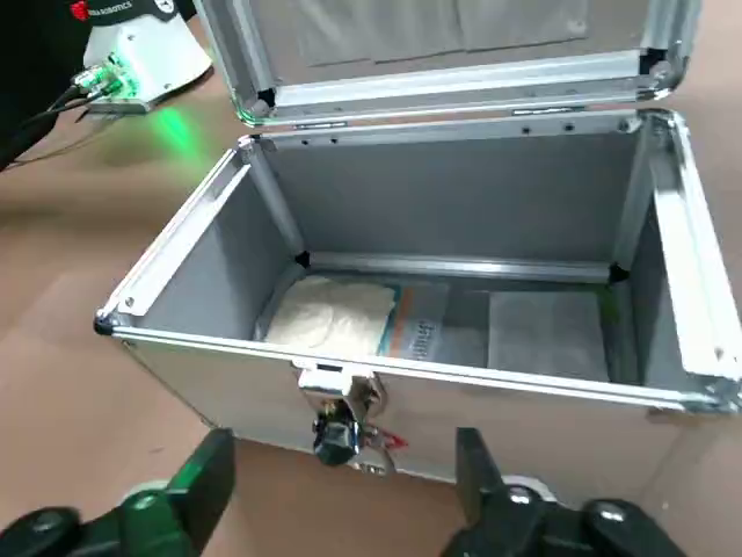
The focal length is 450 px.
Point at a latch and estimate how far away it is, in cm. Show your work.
Position in the image: (346, 397)
Edge pixels: (339, 367), (350, 462)
Apparent span = √((350 − 339)² + (462 − 367)²) = 96 px
Physical span ≈ 3.5 cm
Depth = focal length × physical span / apparent span = 450 × 3.5 / 96 = 16.4 cm
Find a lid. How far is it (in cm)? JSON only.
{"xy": [328, 63], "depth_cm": 27.8}
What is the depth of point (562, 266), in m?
0.295
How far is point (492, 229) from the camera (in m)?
0.292
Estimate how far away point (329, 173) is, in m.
0.293
